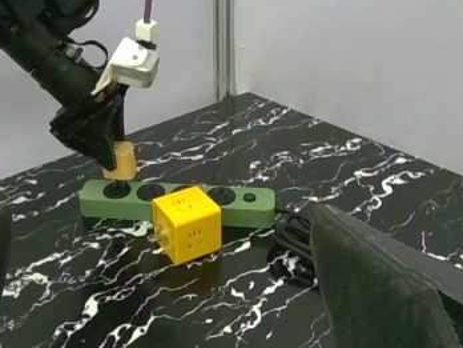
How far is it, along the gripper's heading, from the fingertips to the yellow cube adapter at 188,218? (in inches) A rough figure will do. 9 inches
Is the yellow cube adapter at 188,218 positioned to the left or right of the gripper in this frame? Right
